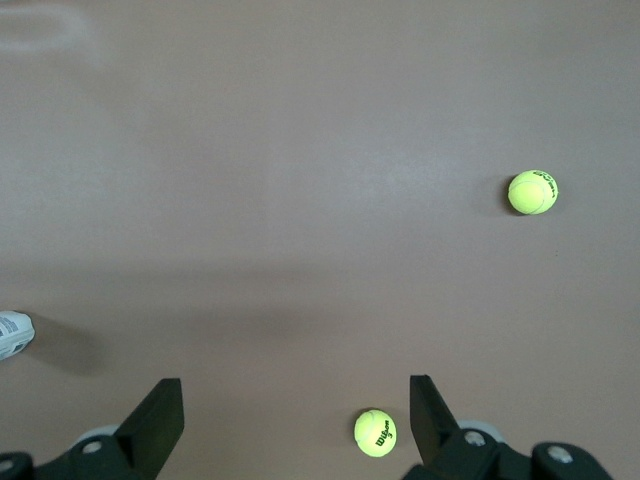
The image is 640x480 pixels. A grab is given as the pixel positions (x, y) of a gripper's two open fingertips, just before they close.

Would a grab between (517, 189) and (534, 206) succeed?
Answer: No

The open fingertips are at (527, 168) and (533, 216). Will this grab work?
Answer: Yes

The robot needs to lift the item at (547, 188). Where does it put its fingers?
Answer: [[528, 165], [530, 220]]

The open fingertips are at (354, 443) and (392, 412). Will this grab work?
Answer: Yes

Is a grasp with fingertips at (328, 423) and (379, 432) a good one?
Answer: No

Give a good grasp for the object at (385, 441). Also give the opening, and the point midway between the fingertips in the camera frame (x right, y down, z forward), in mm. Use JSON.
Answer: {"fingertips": [[349, 434], [401, 426]], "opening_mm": 86, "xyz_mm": [86, 308, 627]}

